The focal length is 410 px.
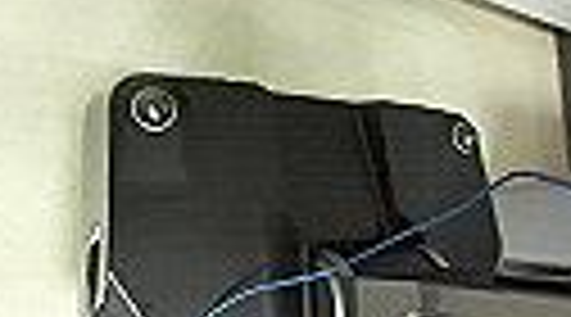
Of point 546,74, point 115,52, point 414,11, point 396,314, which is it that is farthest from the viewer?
point 546,74

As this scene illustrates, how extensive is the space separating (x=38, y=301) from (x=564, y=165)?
1.519 m

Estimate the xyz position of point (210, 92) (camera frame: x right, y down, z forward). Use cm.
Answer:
(-10.0, -8.7, 54.9)

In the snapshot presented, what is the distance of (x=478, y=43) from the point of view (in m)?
1.277

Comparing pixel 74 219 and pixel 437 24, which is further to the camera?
pixel 437 24

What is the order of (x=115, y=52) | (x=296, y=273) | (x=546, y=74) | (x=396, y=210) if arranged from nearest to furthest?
(x=296, y=273) → (x=396, y=210) → (x=115, y=52) → (x=546, y=74)

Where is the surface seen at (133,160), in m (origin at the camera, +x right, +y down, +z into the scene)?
(-0.181, 0.003, 0.486)

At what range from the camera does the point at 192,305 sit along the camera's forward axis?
461mm

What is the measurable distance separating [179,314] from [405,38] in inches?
37.80

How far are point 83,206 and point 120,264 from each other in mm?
150

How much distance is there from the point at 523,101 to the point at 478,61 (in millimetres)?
219

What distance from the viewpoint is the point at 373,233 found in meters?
0.642

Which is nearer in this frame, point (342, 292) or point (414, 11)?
point (342, 292)

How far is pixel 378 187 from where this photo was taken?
66.7 cm

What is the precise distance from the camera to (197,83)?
0.544 m

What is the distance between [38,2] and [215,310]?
0.643 meters

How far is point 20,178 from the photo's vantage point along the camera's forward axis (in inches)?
26.70

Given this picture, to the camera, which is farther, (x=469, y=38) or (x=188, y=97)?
(x=469, y=38)

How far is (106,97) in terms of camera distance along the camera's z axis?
0.505 metres

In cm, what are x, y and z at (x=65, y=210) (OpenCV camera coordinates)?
(-37.9, 9.0, 69.6)

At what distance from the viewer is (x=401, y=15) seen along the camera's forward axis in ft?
3.761

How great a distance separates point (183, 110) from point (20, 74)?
0.383 metres

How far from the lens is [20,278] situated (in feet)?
2.132
